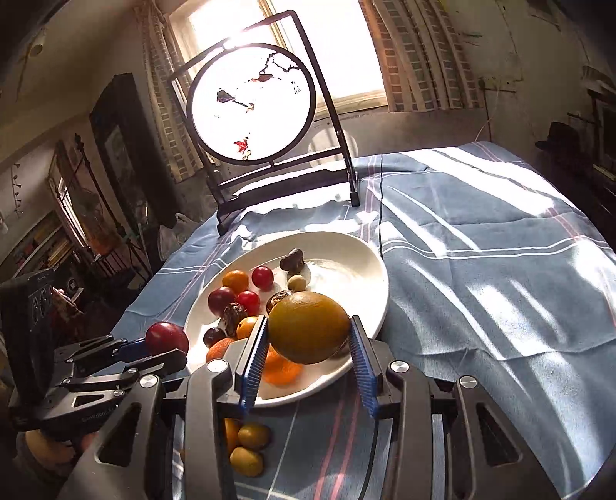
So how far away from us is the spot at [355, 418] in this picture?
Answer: 16.1 cm.
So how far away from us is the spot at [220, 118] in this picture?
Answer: 44.4 cm.
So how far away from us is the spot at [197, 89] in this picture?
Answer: 39.3 cm.
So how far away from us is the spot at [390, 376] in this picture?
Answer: 7.5 cm.
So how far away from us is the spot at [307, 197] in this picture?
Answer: 56.9 cm.
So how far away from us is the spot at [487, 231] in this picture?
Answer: 27.1 cm.
